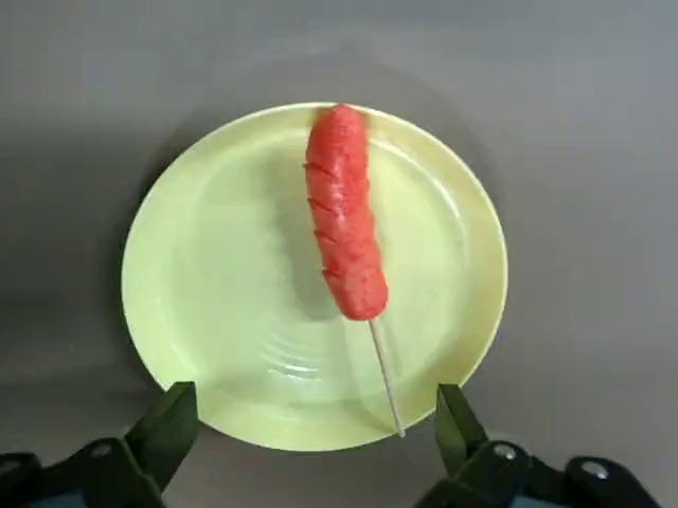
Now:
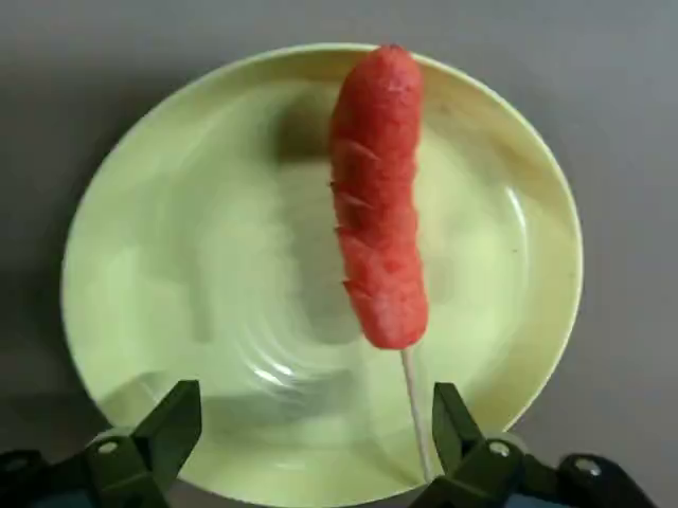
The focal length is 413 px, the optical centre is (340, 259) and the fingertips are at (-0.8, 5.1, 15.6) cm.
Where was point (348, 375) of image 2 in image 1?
[333, 345]
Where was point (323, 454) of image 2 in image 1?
[320, 410]
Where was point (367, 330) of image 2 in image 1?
[340, 306]
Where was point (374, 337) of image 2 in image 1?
[345, 311]
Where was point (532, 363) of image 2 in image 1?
[478, 329]
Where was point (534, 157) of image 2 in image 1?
[459, 172]
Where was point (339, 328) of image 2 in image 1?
[324, 307]
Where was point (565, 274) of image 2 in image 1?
[495, 260]
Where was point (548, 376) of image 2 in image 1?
[491, 339]
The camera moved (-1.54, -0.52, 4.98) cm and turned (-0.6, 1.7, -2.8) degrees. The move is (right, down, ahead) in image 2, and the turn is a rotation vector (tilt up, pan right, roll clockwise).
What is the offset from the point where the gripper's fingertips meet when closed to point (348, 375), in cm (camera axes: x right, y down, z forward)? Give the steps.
Match in image 1: (333, 345)
Lens distortion: small
Without the rotation = (333, 345) rotated by (0.6, -1.7, 2.8) degrees = (317, 340)
Parallax in y = 340 - 375 = -35 px
Pixels from centre = 340 - 259 = 81 px
Depth = (focal length * move down - pixels from centre * move ahead) / parallax = (413 * (-0.52) - 81 * 4.98) / (-35) = (-214.76 - 403.38) / (-35) = -618.14 / (-35) = 17.7 cm
Right of the camera = (x - centre x) * depth / focal length = (348 - 340) * 17.7 / 413 = 0.3 cm
Down from the camera = (y - centre y) * depth / focal length = (375 - 259) * 17.7 / 413 = 5.0 cm
From the fingertips = (right, down, depth) - fingertips = (0.3, 5.0, 17.7) - (-0.8, 5.1, 15.6) = (1.1, -0.1, 2.1) cm
Would closing now pinch that exact spot? no
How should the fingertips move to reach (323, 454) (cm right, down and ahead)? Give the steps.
Match in image 1: (320, 410)
Lens distortion: small
Without the rotation = (320, 410) rotated by (0.6, -1.7, 2.8) degrees = (301, 404)
Parallax in y = 404 - 454 = -50 px
Pixels from centre = 404 - 259 = 145 px
Depth = (focal length * move down - pixels from centre * move ahead) / parallax = (413 * (-0.52) - 145 * 4.98) / (-50) = (-214.76 - 722.1) / (-50) = -936.86 / (-50) = 18.7 cm
Right of the camera = (x - centre x) * depth / focal length = (323 - 340) * 18.7 / 413 = -0.8 cm
Down from the camera = (y - centre y) * depth / focal length = (454 - 259) * 18.7 / 413 = 8.8 cm
From the fingertips = (right, down, depth) - fingertips = (-0.8, 8.8, 18.7) - (-0.8, 5.1, 15.6) = (0.0, 3.7, 3.1) cm
Would closing now pinch that exact spot? no
